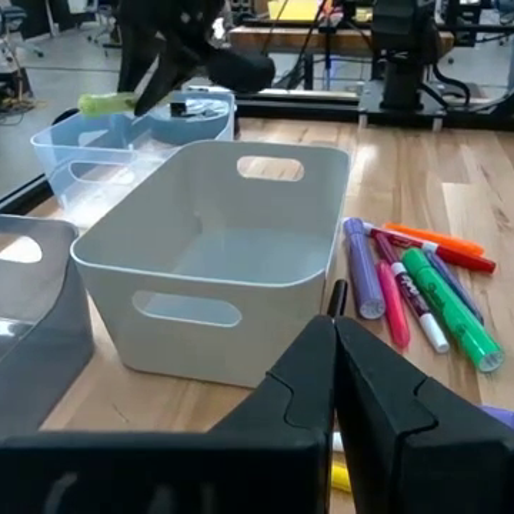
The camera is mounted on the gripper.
[request] In a left-right flipped copy of this image, is the loose markers @ (423, 279) to the right or left of the gripper?
[reply] left
[request] Hit the loose markers @ (423, 279) from its left side, as seen in the image: would it move toward the picture's middle?
[reply] no
